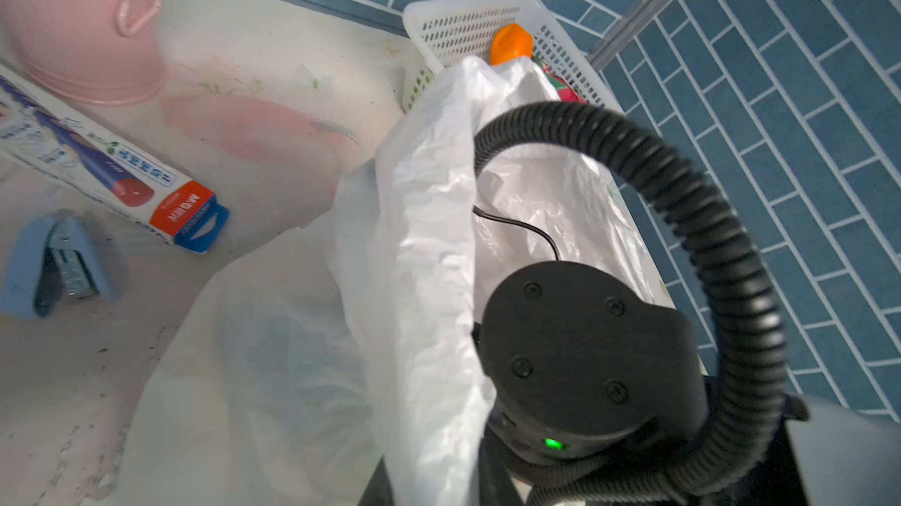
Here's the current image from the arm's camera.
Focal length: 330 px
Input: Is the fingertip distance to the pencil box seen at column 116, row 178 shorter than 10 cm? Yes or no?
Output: No
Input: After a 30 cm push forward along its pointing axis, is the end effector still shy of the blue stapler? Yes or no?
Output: No
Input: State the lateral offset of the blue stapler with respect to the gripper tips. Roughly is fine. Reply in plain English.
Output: Maybe 25 cm left.
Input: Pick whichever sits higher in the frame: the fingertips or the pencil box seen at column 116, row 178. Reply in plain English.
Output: The pencil box seen at column 116, row 178 is higher in the frame.
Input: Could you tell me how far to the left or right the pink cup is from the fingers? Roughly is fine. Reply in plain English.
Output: About 23 cm left, I think.
